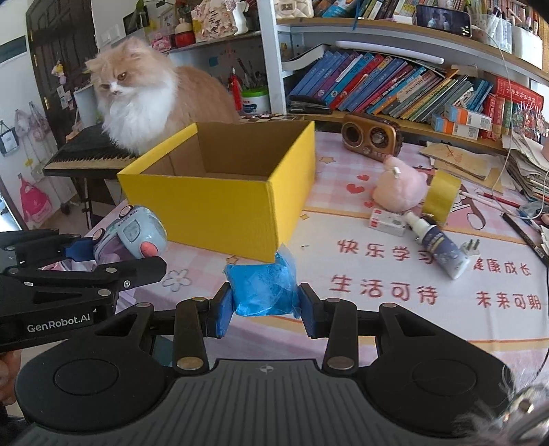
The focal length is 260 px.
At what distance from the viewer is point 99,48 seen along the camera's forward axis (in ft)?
3.31

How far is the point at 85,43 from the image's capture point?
1003 millimetres

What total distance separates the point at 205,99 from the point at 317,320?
50.3cm

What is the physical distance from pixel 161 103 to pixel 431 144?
664mm

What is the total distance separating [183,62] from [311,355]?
1.02 m

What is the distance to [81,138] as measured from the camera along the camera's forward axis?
3.179 ft

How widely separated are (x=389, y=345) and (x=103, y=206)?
6.284 ft

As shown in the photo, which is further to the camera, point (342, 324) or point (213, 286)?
point (213, 286)

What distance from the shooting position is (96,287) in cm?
10.5

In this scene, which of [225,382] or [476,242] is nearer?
[225,382]

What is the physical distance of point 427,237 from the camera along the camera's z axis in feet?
0.93

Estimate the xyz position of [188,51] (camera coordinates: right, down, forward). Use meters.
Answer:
(-0.299, -0.691, 0.793)

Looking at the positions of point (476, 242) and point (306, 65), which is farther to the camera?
point (306, 65)

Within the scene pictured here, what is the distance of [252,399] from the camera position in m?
0.04

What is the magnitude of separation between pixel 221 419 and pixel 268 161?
0.46 m

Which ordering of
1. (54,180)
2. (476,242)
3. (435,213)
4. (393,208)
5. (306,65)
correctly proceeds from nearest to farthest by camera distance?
(476,242)
(435,213)
(393,208)
(306,65)
(54,180)

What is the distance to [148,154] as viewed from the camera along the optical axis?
369mm

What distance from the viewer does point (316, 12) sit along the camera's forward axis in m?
0.50

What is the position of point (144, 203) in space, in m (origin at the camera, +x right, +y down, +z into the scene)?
(-0.172, -0.035, 0.337)

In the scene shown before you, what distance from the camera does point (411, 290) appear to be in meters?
0.26

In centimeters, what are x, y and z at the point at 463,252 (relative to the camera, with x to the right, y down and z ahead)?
(25.1, 3.1, 25.1)

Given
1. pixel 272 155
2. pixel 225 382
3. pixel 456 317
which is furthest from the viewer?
pixel 272 155

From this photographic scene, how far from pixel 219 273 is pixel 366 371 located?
27.9 centimetres
